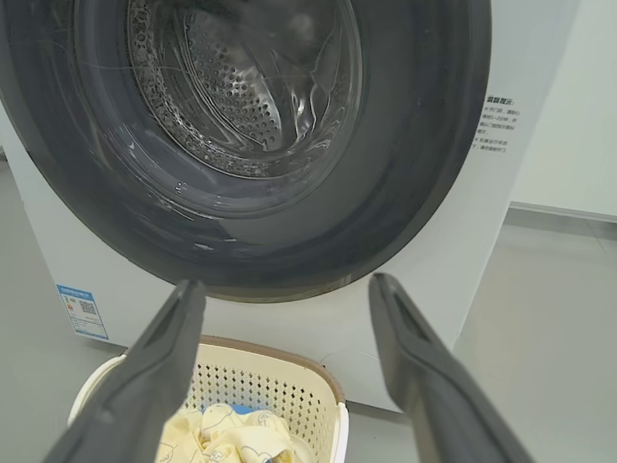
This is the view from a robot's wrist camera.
Is the spot at column 549, row 408 further away from the camera than the spot at column 607, row 253? (Y/N)
Answer: N
If I'm looking through this camera, how far away is the spot at column 56, row 388? Round it.
Answer: around 25 inches
Give me the depth of the spot at column 275, row 360. Round it.
Answer: around 21 inches
Where along the depth axis is the spot at column 204, row 173, counting from the camera? Round it.
Answer: around 20 inches
Distance of the spot at column 432, row 284 from the lens? Round it.
Answer: around 18 inches
What's the range from the camera to the spot at column 495, row 23? Round it.
Answer: around 13 inches
Checking: how far is the spot at column 275, row 360 from the spot at column 495, row 23? Round it.
Answer: around 17 inches
